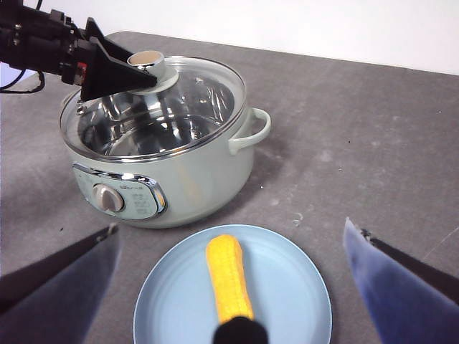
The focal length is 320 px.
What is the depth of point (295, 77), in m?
0.70
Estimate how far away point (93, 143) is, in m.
0.42
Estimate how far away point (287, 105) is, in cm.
62.8
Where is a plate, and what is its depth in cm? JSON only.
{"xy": [176, 312], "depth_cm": 5.8}
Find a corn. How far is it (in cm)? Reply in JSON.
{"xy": [224, 251], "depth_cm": 35.6}
